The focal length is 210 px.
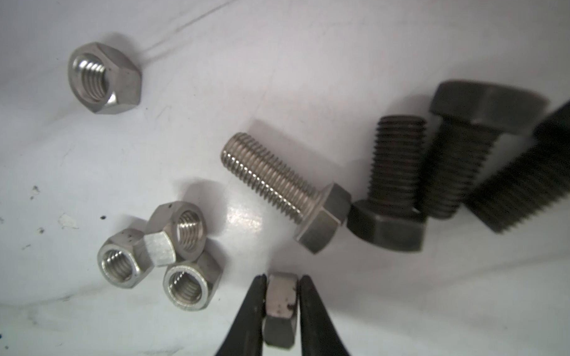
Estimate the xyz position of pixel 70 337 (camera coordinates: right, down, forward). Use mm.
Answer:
(-142, 99, 140)

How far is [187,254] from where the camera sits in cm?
8.8

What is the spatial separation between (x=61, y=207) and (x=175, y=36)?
0.363 feet

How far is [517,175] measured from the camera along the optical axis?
67 mm

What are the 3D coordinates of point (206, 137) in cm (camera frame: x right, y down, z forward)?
(-3.5, -1.7, 9.2)

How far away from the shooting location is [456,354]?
0.099m

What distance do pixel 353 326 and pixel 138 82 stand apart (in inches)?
5.68

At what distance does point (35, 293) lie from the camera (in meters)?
0.136

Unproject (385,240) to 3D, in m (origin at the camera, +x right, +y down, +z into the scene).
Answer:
(0.031, 0.018, 0.067)

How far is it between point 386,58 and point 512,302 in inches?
4.14

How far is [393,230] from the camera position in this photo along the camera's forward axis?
0.066 metres

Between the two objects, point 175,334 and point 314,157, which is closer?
point 314,157

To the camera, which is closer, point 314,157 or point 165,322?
point 314,157

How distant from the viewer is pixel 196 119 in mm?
91

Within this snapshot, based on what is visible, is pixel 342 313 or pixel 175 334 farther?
pixel 175 334

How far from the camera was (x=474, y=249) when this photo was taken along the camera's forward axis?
0.087 meters

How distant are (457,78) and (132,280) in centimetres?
15.9

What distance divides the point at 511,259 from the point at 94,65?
7.28 inches

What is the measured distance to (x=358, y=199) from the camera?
0.291ft

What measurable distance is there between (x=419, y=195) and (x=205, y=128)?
0.087 meters

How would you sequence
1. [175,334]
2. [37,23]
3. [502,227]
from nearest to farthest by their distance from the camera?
[502,227], [37,23], [175,334]

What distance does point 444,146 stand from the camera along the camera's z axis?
65 millimetres

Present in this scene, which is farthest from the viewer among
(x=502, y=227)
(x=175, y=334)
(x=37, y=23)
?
(x=175, y=334)
